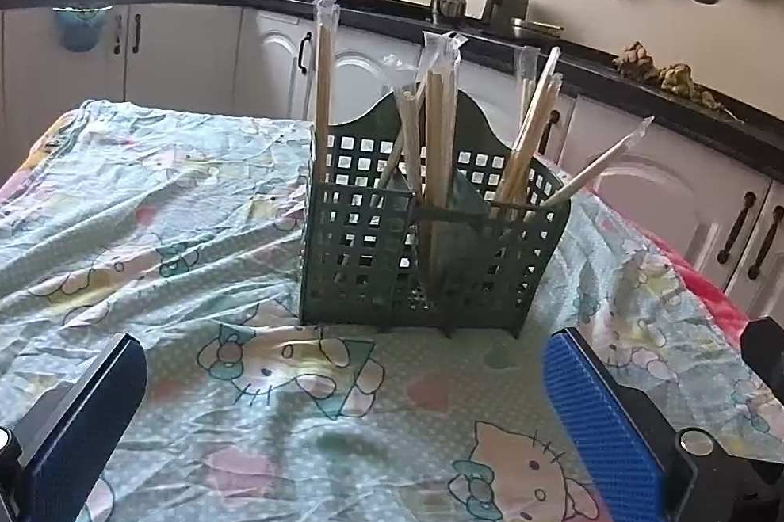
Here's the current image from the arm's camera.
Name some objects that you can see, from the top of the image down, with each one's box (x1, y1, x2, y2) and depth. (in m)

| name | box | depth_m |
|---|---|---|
| blue hanging basket | [53, 7, 113, 53] | 1.210 |
| wrapped disposable chopsticks | [419, 36, 461, 285] | 0.247 |
| dark green plastic basket | [300, 93, 570, 336] | 0.316 |

